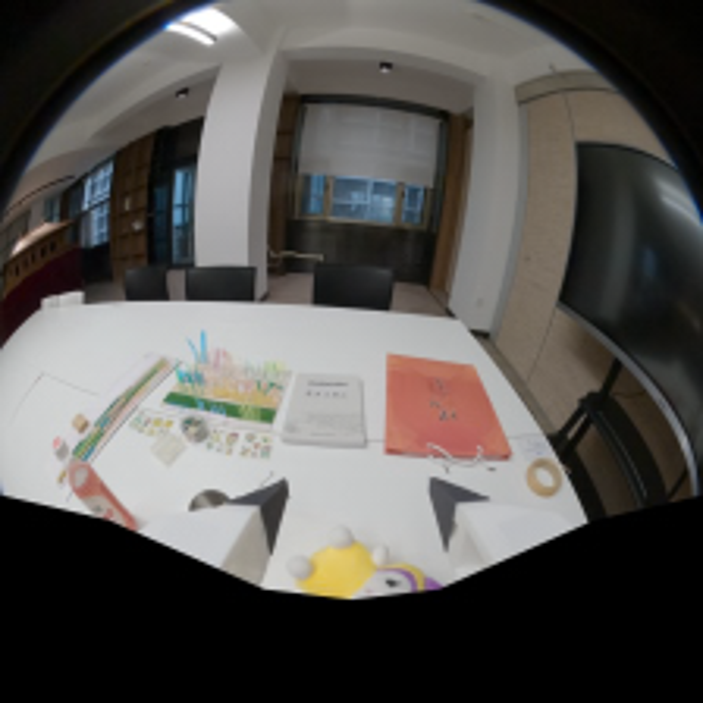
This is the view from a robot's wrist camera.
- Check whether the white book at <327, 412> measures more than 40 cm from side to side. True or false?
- False
